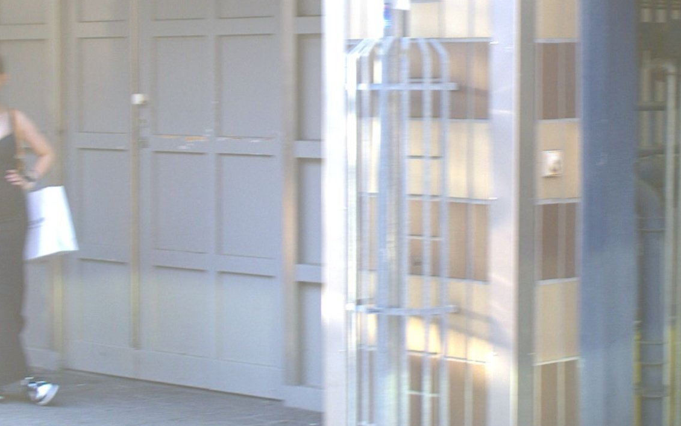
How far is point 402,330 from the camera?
6.53m

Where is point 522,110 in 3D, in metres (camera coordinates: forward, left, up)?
(6.39, -0.56, 0.31)

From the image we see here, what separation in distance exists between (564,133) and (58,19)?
13.7ft

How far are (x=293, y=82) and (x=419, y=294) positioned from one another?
2.75m

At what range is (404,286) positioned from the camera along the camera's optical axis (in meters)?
6.51

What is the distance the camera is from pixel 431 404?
665 centimetres

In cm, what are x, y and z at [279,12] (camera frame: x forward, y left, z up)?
(915, 27, 88)

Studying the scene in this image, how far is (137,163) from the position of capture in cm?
980

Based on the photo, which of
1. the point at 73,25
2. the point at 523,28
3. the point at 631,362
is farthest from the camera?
the point at 73,25

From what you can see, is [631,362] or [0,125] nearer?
[631,362]

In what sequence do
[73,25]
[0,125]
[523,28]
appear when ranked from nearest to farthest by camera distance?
[523,28] < [0,125] < [73,25]

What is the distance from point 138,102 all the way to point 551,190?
3.75 meters

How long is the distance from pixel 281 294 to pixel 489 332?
2820 mm

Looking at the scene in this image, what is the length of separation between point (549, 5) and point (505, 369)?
114 cm

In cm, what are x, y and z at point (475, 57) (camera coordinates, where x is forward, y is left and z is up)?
(646, -42, 48)

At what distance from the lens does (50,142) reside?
30.7 feet

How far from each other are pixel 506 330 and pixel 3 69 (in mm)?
3446

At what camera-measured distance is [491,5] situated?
6449 mm

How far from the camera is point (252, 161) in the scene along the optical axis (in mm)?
9281

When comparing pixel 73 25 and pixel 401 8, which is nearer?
pixel 401 8

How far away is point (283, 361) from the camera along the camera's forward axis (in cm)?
919

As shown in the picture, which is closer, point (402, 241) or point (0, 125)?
point (402, 241)

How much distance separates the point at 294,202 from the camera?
909cm
